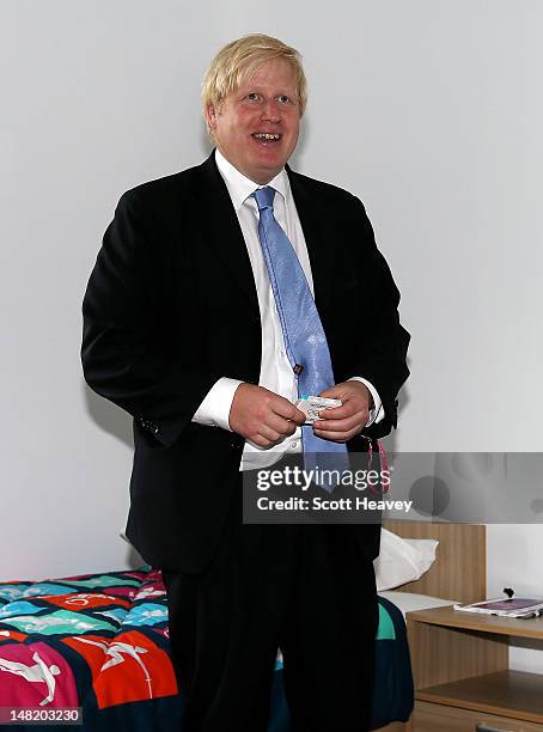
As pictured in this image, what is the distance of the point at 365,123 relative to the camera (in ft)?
11.2

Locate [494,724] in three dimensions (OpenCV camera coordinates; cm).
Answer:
(53, 84, 260)

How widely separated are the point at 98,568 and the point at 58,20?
66.2 inches

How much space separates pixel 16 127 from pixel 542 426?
5.70 feet

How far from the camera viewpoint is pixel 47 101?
10.9 feet

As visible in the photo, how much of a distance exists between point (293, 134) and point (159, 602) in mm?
1365

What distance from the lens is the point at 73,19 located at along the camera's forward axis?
339 centimetres

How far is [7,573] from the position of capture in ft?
10.5

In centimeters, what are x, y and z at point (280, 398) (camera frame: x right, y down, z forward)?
(1, 5, 152)

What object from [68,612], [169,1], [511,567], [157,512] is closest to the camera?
[157,512]

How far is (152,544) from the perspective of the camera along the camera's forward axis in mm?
1591

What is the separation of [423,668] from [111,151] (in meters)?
1.82

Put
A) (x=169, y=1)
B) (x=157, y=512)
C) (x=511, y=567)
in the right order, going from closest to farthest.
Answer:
(x=157, y=512)
(x=511, y=567)
(x=169, y=1)

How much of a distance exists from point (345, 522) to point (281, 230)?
1.50 feet

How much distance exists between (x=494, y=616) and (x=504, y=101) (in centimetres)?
141

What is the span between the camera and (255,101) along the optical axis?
170cm

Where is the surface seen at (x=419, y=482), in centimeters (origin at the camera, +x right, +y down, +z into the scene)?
(43, 34, 325)

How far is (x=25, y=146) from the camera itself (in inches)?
129

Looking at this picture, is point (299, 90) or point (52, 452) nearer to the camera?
point (299, 90)

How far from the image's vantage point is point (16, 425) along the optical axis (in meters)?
3.23

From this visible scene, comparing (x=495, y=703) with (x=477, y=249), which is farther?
(x=477, y=249)

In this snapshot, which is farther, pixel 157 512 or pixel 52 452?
pixel 52 452

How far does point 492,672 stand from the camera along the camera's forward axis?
9.78 feet
